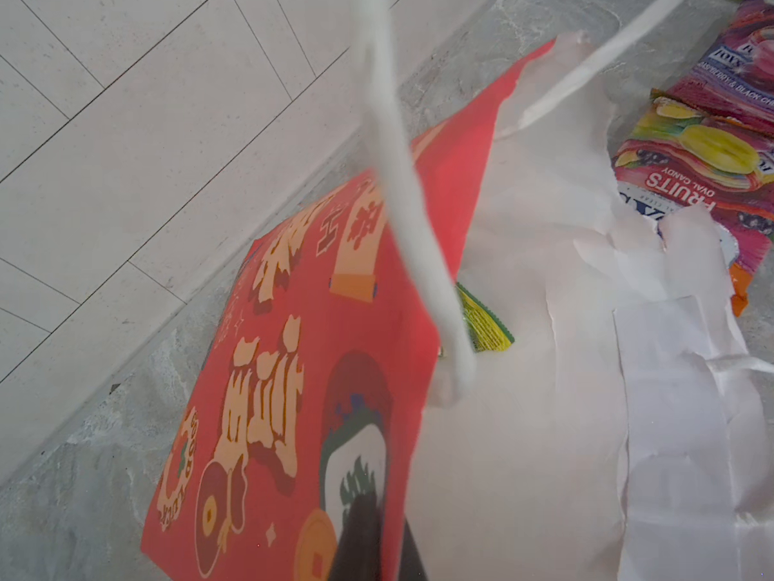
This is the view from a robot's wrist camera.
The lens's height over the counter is 0.331m.
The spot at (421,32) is 0.019m above the counter.
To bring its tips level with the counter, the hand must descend 0.231m.
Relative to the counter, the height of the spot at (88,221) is 0.124m.
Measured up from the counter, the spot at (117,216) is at 0.109m.
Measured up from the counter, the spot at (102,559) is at 0.000m.
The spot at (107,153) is 0.156m above the counter.
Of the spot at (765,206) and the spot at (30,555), the spot at (30,555) is lower.
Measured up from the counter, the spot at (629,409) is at 0.019m.
